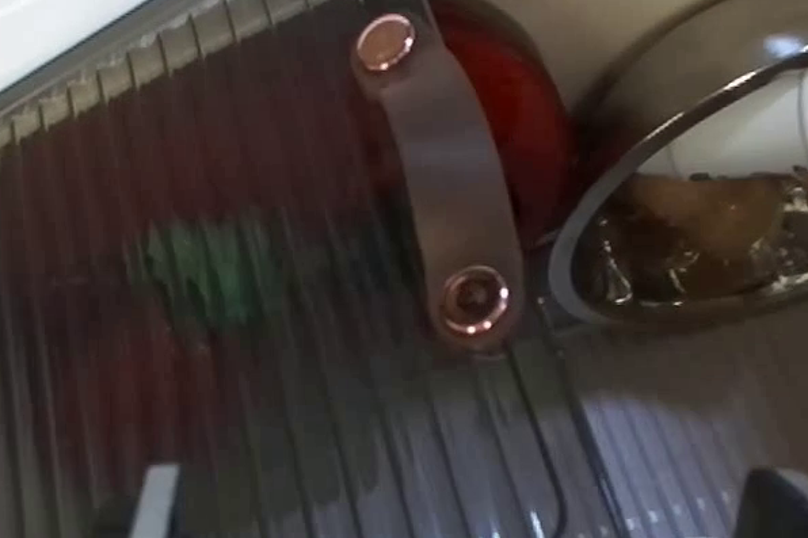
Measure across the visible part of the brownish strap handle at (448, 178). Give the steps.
Real size ≈ 2.2 cm
Edge pixels: (408, 191), (498, 163)
Size in pixels = √((498 − 408)² + (191 − 163)²) = 94 px
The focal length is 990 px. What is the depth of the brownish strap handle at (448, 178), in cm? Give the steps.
Depth = focal length × real size ÷ size in pixels = 990 × 2.2 ÷ 94 = 23.2 cm
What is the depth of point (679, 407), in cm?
48.4
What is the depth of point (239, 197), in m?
0.288
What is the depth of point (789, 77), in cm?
35.4
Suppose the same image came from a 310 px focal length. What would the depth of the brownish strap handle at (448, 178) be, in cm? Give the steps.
Depth = focal length × real size ÷ size in pixels = 310 × 2.2 ÷ 94 = 7.3 cm
